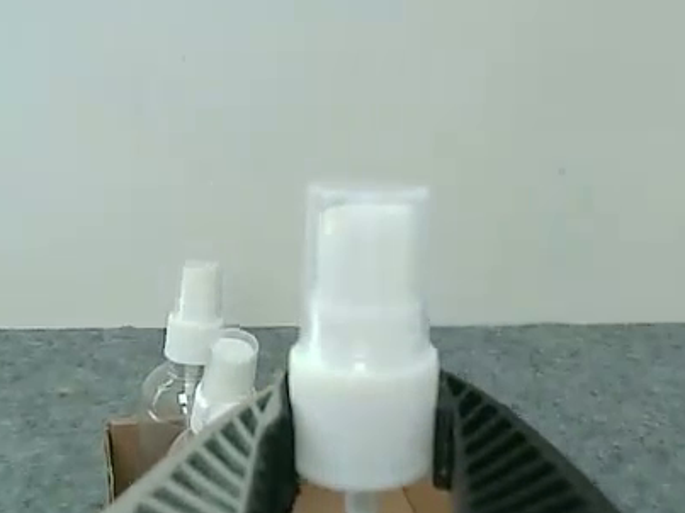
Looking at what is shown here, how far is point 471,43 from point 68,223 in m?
0.273

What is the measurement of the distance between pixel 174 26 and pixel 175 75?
0.093 feet

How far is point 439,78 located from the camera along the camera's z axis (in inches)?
18.78

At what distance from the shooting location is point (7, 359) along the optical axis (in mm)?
396

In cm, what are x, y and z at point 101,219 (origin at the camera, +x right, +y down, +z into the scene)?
(-15.1, -2.3, 49.4)

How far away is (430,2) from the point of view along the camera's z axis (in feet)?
1.477

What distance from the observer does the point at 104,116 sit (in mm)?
458

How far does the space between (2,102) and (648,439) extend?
1.327ft

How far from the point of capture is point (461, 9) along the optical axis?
1.493 feet

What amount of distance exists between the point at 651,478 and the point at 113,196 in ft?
1.155

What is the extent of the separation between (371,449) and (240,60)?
371mm

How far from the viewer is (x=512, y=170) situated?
52.2cm

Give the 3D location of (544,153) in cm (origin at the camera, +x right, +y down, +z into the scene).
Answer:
(13.9, -7.1, 51.8)

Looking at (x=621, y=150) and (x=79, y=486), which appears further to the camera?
(x=621, y=150)

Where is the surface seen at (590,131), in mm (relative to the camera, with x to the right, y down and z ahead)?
(169, -85, 514)

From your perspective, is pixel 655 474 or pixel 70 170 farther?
pixel 70 170

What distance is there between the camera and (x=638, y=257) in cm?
57.9

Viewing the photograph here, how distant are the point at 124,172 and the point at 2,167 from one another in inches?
2.64

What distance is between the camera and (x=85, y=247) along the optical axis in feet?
1.649

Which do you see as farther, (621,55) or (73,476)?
(621,55)

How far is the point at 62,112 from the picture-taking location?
1.487ft
